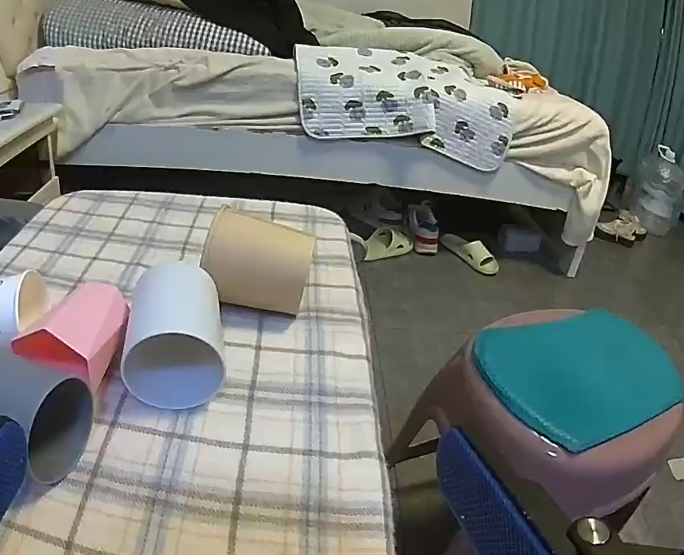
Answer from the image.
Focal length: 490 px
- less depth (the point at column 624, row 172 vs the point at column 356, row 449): The point at column 356, row 449
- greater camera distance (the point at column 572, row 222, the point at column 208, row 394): The point at column 572, row 222
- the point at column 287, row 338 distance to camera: 41.2 centimeters
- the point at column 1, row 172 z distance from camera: 99.4 centimeters
